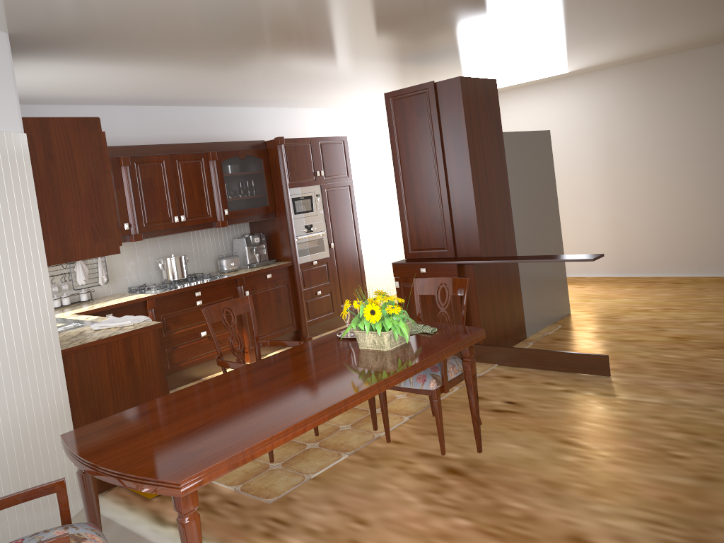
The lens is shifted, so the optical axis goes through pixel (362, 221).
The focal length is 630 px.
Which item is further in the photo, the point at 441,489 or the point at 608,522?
the point at 441,489

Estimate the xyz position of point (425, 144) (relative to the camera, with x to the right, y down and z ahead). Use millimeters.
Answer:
(512, -615, 4998)

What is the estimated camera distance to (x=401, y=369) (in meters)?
2.35

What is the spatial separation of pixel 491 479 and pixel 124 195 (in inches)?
140

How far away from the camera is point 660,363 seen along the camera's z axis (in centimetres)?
427

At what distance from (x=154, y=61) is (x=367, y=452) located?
2788 mm

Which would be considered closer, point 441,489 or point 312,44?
point 441,489

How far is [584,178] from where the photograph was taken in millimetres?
7617

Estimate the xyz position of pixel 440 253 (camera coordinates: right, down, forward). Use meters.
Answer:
(0.63, 0.26, 5.04)

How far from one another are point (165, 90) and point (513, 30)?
2800 mm

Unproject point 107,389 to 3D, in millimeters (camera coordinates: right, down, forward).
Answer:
(-1403, 927, 3439)

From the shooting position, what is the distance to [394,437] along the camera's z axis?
3621mm

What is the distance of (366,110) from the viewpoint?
8054 millimetres

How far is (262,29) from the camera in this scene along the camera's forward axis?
3664 mm

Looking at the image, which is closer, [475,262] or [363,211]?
[475,262]

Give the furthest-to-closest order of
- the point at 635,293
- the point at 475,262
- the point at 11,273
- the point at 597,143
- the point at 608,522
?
1. the point at 597,143
2. the point at 635,293
3. the point at 475,262
4. the point at 11,273
5. the point at 608,522

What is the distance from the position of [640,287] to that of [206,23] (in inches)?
212

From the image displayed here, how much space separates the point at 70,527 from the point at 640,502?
219cm

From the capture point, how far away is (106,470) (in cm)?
179

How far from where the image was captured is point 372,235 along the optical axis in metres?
7.98

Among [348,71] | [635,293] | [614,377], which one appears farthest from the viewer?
[635,293]

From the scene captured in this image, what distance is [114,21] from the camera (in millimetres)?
3159

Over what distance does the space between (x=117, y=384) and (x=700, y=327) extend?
4326 millimetres
